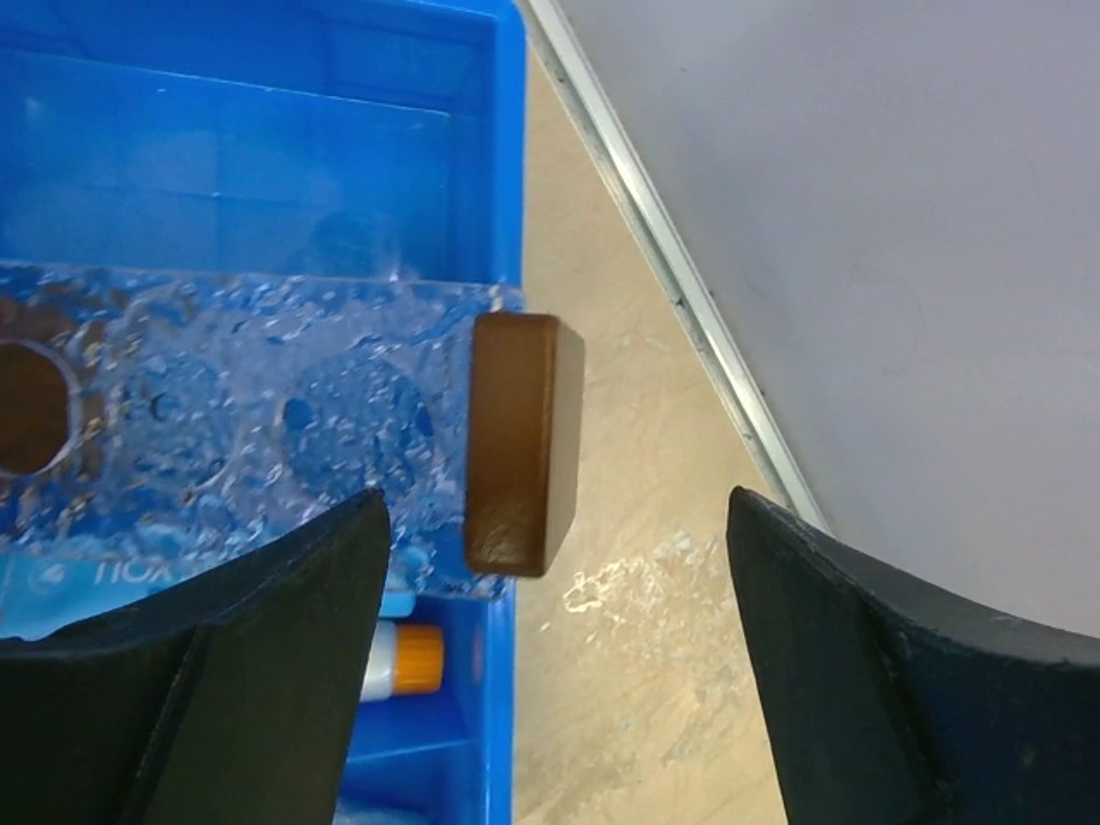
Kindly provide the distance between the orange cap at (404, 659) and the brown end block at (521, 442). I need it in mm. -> ~155 millimeters.
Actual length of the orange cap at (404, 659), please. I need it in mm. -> ~26 millimeters.
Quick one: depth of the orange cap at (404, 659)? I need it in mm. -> ~265 millimeters.
